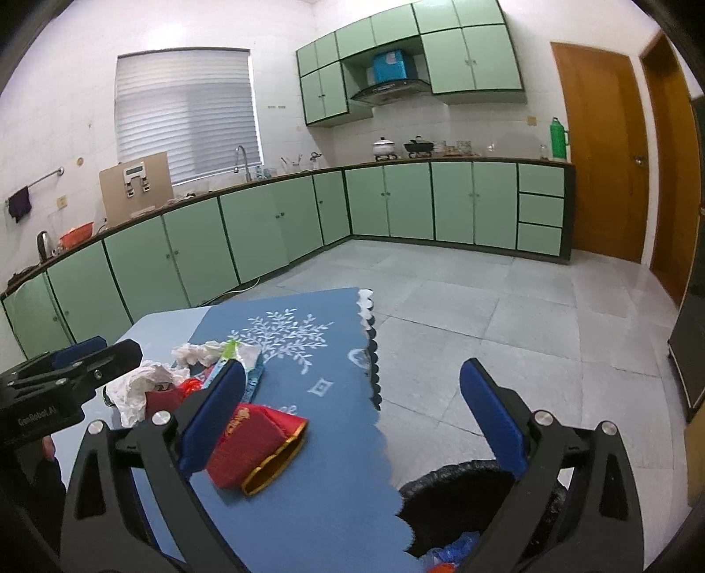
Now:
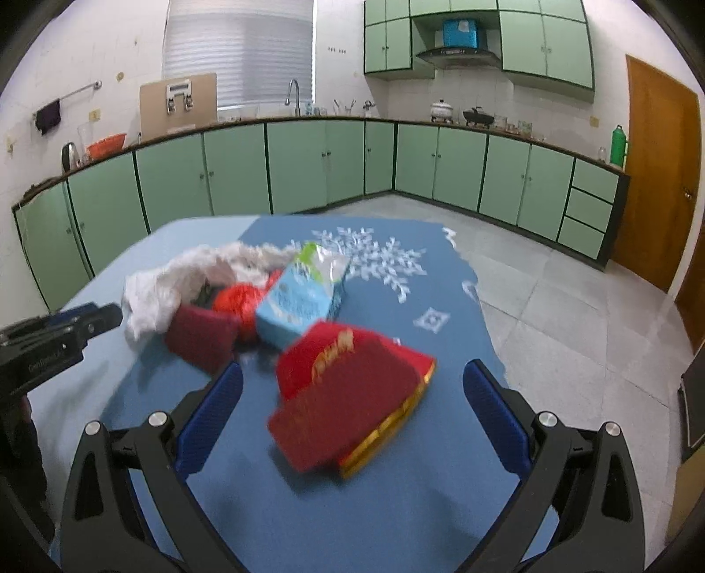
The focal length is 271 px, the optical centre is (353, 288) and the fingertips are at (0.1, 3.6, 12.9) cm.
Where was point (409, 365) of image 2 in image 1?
[279, 428]
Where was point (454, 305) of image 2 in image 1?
[339, 372]
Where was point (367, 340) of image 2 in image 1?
[255, 413]
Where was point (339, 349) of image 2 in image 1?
[240, 419]
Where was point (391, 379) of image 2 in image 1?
[264, 436]
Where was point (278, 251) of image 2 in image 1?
[217, 346]
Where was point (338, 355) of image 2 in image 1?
[239, 422]
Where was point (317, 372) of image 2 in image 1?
[228, 433]
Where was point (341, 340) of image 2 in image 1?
[241, 414]
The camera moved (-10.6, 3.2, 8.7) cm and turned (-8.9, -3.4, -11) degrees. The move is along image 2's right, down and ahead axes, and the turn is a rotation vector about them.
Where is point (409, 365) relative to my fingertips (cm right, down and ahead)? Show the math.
Same point in image 1: (279, 428)
Lens distortion: too large to triangulate
Depth ≈ 14.0 cm
Right of the camera ≈ 3.0 cm
Down from the camera ≈ 4.2 cm
From the fingertips = (right, down, depth) - fingertips = (3.0, 4.2, 14.0) - (0.1, 3.6, 12.9) = (2.9, 0.6, 1.1) cm
Between the fingers? maybe
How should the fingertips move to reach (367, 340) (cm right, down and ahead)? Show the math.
Same point in image 1: (255, 413)
Lens distortion: too large to triangulate
Depth ≈ 16.0 cm
Right of the camera = (x - centre x) · depth / focal length = (367 - 353) · 16.0 / 271 = 0.8 cm
Down from the camera = (y - centre y) · depth / focal length = (340 - 288) · 16.0 / 271 = 3.1 cm
From the fingertips = (right, down, depth) - fingertips = (0.8, 3.1, 16.0) - (0.1, 3.6, 12.9) = (0.7, -0.5, 3.1) cm
Between the fingers? no
